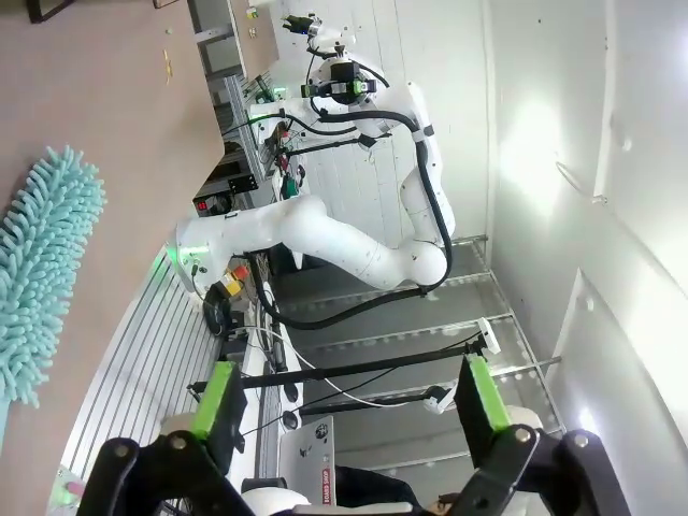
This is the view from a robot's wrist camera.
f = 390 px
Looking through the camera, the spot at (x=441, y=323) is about three hundred forty-nine centimetres away.
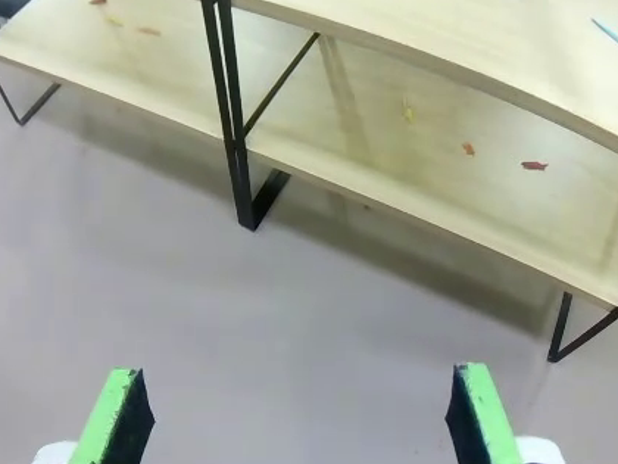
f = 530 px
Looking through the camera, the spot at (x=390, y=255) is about sixty-three centimetres away.
